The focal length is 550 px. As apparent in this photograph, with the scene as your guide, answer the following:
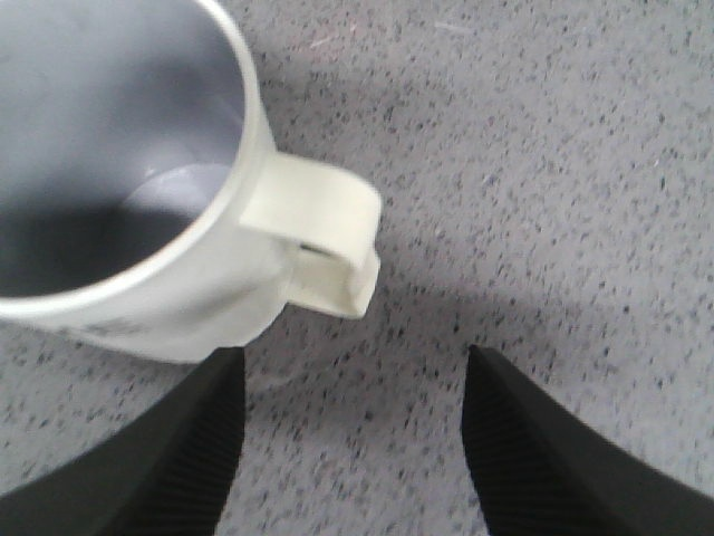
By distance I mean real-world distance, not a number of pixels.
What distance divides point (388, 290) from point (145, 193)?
0.334 feet

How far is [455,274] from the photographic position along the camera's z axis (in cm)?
20.3

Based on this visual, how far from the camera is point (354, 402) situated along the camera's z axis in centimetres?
18.9

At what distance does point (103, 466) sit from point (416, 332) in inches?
5.41

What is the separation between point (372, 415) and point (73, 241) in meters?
0.118

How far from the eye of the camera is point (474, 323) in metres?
0.197

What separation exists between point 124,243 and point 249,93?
11.7 centimetres

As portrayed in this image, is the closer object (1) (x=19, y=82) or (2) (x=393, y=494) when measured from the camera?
(1) (x=19, y=82)

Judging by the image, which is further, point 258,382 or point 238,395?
point 258,382

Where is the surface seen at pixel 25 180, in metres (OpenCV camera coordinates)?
(-0.096, -0.022, 0.163)

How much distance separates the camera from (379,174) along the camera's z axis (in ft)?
0.709

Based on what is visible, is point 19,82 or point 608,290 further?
point 608,290

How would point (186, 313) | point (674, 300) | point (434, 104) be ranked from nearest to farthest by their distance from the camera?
point (186, 313), point (674, 300), point (434, 104)

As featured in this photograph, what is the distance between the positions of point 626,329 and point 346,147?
0.123 metres

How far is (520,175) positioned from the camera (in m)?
0.214

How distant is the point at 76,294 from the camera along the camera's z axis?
10.4 cm

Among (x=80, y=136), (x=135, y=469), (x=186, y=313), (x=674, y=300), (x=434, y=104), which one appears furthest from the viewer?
(x=434, y=104)

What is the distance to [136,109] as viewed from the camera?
0.176 metres

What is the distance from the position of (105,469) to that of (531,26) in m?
0.232

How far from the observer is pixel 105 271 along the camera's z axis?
7.98 inches

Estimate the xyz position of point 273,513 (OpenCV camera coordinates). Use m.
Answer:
(-0.026, 0.083, 0.179)

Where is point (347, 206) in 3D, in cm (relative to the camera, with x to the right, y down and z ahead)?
(-0.1, -1.1, 12.1)

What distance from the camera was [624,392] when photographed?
18.8cm
